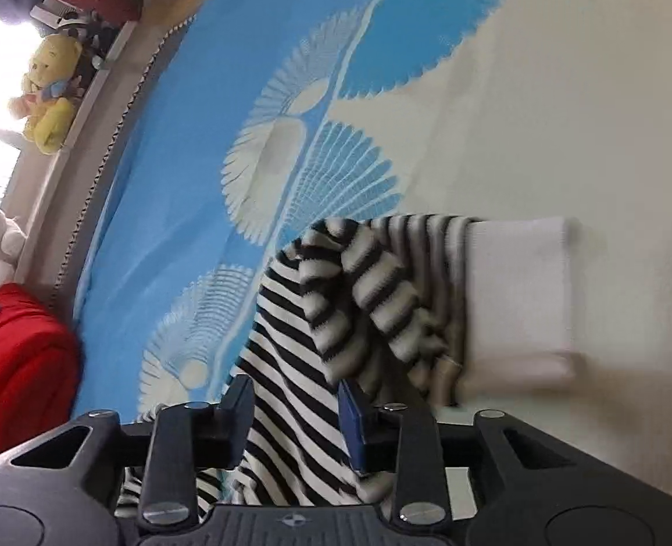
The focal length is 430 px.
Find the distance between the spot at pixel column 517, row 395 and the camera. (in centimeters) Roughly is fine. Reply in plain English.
The spot at pixel column 517, row 395 sits about 21 centimeters away.

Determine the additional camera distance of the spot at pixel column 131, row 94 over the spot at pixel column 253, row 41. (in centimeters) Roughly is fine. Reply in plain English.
Just about 47 centimeters.

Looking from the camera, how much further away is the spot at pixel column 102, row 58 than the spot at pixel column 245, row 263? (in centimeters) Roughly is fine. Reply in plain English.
by 62 centimeters

